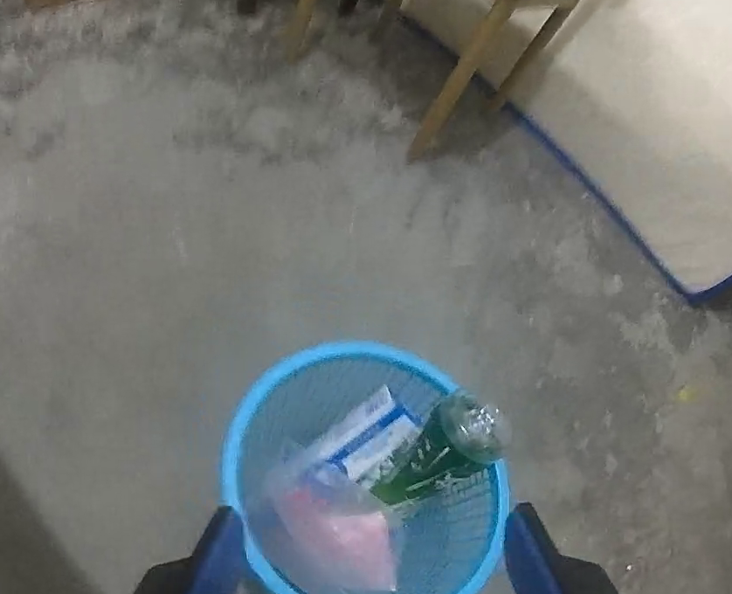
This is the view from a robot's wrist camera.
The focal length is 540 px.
Q1. How far into the scene is the spot at pixel column 398, row 293, counting from the camera in cm? No need to be exact.
A1. 80

Q2. I need to know which of the spot at pixel column 176, row 493 and the spot at pixel column 210, row 141 is farther from the camera.
A2. spot at pixel column 210, row 141

Q3. Give me the depth of the spot at pixel column 217, row 551. I need it in cm. No need to be exact.
A3. 9

Q4. Does the gap between the lens and the spot at pixel column 422, row 225 exceed 46 cm? Yes or no?
A4. yes

Q5. How far away does the spot at pixel column 238, row 141 sit from the point where this was shot in cm? No need to be exact.
A5. 87

Q6. I'd like to know the distance between the spot at pixel column 217, row 551 and the spot at pixel column 422, row 225. I need it in cm. No need to be exact.
A6. 83

Q7. How far away does the spot at pixel column 447, row 24 sit from the point where this was shot in cm? No need to be exact.
A7. 124

Q8. I'd like to know the distance between the spot at pixel column 238, row 141 and the spot at pixel column 210, row 141. I need it in cm. No need to be exact.
A8. 5

